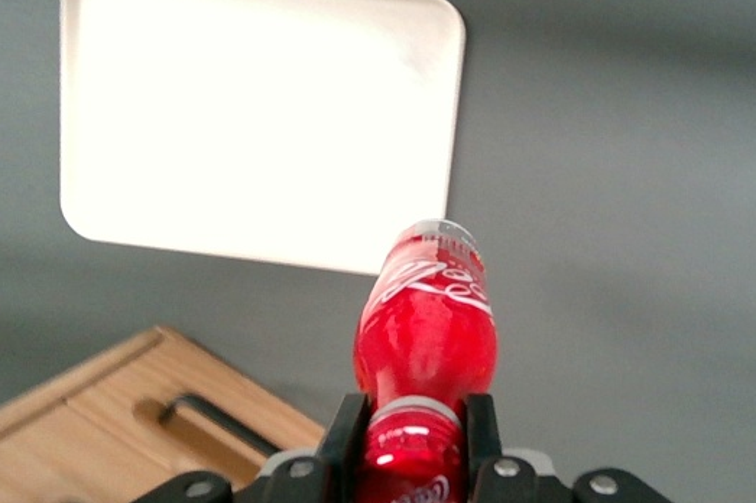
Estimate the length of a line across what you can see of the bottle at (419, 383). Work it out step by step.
True span ~ 4.0 cm
Edge pixels: (357, 383), (489, 383)
Span in the image = 489 - 357 = 132 px
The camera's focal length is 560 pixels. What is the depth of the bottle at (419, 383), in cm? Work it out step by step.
Depth = focal length * true span / span in the image = 560 * 4.0 / 132 = 17.0 cm
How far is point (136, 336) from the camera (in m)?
0.539
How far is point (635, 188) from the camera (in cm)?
54.3
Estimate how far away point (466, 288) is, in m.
0.186
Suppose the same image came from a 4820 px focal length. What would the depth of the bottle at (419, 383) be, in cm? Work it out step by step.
Depth = focal length * true span / span in the image = 4820 * 4.0 / 132 = 146.1 cm
